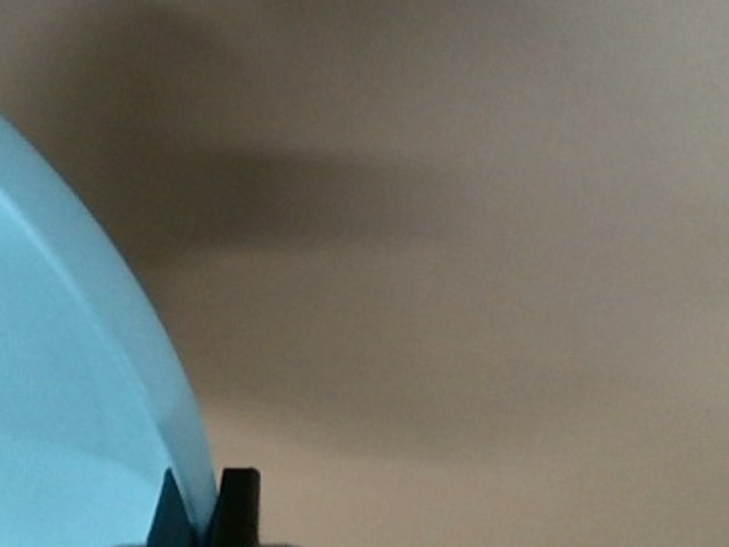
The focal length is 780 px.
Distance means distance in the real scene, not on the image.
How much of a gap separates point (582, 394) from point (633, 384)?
18 mm

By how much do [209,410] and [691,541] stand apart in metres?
0.206

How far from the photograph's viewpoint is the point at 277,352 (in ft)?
1.009

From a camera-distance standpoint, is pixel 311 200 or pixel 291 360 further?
pixel 291 360

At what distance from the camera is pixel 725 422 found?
1.021 ft

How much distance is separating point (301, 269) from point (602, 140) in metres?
0.110

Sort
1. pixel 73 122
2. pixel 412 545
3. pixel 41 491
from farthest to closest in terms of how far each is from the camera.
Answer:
pixel 412 545 → pixel 73 122 → pixel 41 491

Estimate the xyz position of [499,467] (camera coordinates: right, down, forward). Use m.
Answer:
(0.054, 0.078, 0.332)

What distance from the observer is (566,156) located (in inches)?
10.17

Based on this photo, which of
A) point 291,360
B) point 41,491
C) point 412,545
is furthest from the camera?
point 412,545

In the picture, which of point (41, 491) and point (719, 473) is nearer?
point (41, 491)

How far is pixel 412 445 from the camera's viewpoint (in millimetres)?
329

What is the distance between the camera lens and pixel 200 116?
0.258 m

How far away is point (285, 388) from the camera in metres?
0.318

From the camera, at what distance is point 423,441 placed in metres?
0.327

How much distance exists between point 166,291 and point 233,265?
3.1 centimetres

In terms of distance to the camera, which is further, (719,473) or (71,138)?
(719,473)

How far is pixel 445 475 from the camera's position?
33.7 cm

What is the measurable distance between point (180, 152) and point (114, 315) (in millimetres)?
155

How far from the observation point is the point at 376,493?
0.346 metres

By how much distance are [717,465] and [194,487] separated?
25.1 cm

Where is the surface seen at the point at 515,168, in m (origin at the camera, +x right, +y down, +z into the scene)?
(0.049, -0.035, 0.261)

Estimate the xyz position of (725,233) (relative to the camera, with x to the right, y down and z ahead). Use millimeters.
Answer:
(117, -14, 270)
